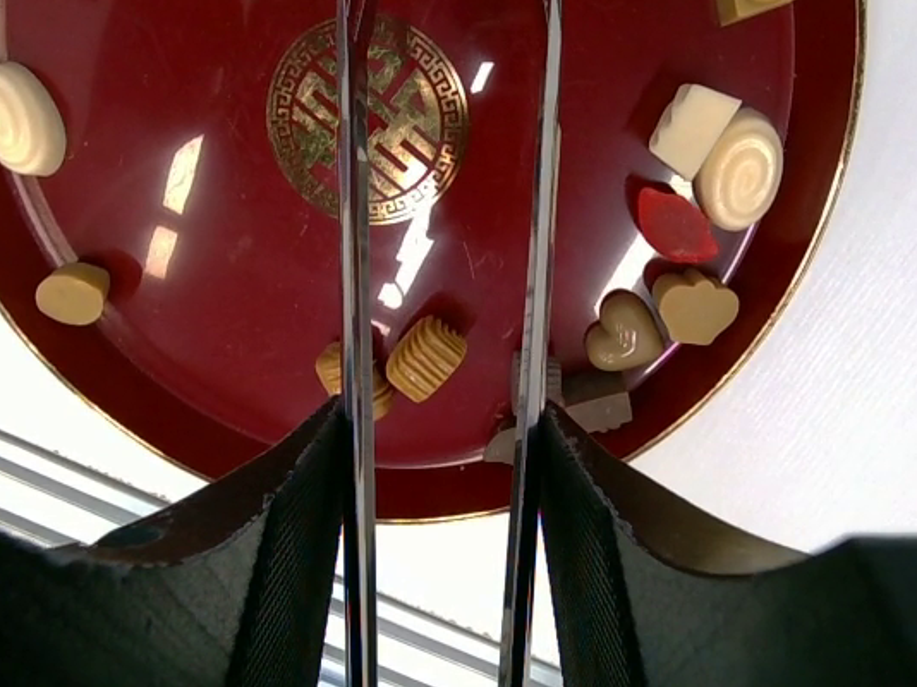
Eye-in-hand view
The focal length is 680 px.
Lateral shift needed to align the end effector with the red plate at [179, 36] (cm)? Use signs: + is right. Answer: -9.0
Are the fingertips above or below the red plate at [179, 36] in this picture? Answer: below
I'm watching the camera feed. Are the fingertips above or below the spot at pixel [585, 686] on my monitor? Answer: above
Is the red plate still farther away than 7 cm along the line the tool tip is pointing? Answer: yes
